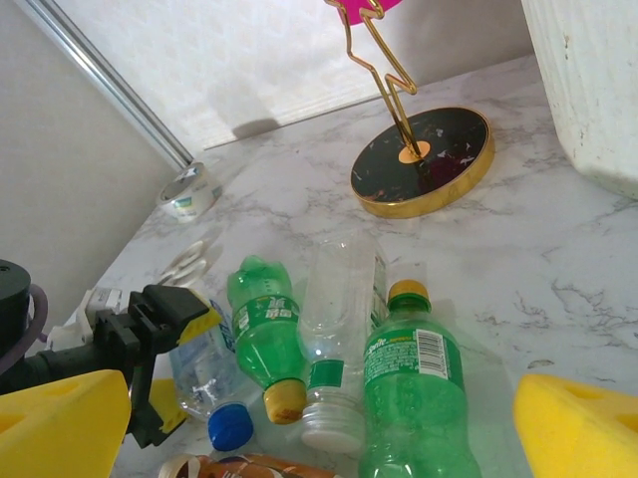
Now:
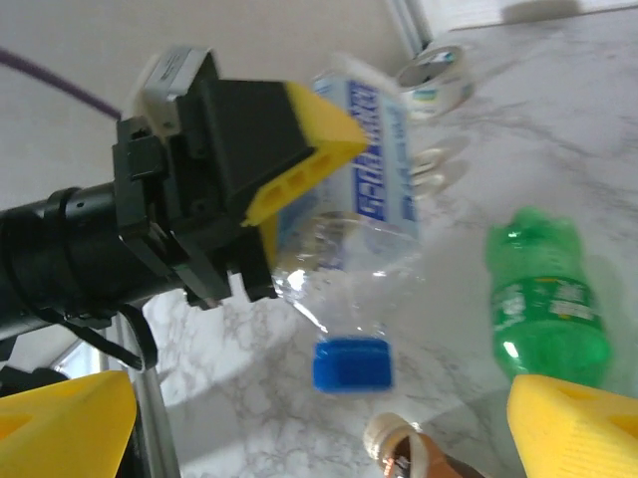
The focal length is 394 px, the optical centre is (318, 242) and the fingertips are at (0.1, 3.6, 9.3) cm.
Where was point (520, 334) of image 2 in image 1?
[247, 337]
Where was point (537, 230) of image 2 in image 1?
[256, 269]
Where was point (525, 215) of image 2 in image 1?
[248, 261]
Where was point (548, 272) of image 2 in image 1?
[264, 294]
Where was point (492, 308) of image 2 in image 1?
[234, 328]
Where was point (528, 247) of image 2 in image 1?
[251, 281]
